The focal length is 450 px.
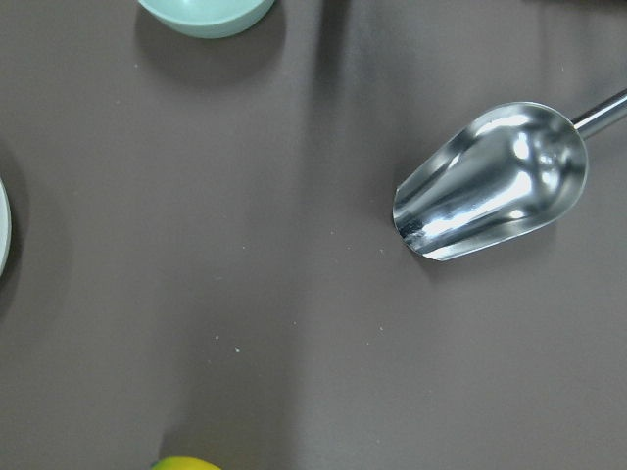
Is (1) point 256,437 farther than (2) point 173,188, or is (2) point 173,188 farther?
(2) point 173,188

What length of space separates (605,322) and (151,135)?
406 millimetres

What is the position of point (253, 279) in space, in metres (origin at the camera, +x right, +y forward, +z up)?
(-0.051, 0.374, -0.038)

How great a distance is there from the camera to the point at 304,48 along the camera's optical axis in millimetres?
397

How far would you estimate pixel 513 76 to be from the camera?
0.389 meters

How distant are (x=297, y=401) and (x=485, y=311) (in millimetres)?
167

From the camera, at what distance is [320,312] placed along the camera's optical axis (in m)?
0.369

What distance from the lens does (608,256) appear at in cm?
36.9

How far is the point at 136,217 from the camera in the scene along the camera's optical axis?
1.254 ft

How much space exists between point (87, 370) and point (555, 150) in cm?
40.9

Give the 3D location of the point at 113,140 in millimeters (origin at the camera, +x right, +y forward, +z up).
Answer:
(-174, 391, 80)

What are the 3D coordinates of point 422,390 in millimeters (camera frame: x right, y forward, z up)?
(86, 359, -124)

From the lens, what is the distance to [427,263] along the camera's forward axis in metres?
0.371

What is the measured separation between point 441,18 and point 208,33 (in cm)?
20.2

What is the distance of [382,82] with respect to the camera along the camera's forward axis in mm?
391

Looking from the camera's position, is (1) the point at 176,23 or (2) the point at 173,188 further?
(2) the point at 173,188

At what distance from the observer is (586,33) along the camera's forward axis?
1.287 feet

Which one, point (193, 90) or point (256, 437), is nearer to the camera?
point (256, 437)

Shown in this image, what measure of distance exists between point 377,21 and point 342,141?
114 mm

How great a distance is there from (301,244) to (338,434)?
154 millimetres

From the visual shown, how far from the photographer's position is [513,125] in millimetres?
351
